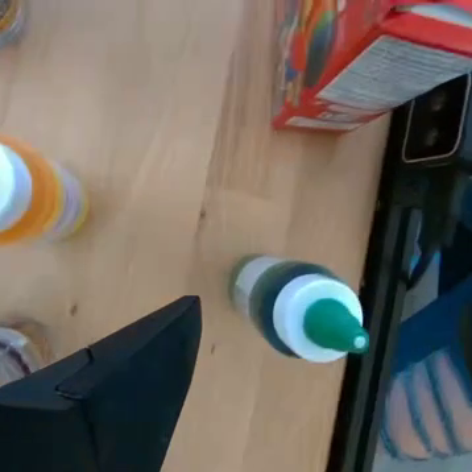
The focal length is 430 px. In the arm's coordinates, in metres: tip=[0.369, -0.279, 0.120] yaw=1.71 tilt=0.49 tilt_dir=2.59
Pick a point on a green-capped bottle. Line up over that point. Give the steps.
Green-capped bottle: pixel (298, 310)
Spot straight below the gripper: (291, 303)
Gap right in the image ≈ 0.002 m
Gap up in the image ≈ -0.002 m
Image right, in the arm's axes = (cos(yaw), sin(yaw)) = (cos(1.71), sin(1.71)) = (-0.139, 0.990)
Image up, in the arm's axes = (-sin(yaw), cos(yaw)) = (-0.990, -0.139)
Move = gap right × image right + gap up × image up = 0.002 × (-0.139, 0.990) + (-0.002) × (-0.990, -0.139) = (0.002, 0.002) m
Target = tip + move = (0.369, -0.279) + (0.002, 0.002) = (0.371, -0.277) m
Length of the move = √(0.002² + 0.002²) = 0.003 m
Lined up before the move (within 0.02 m)? 0.003 < 0.02, so yes
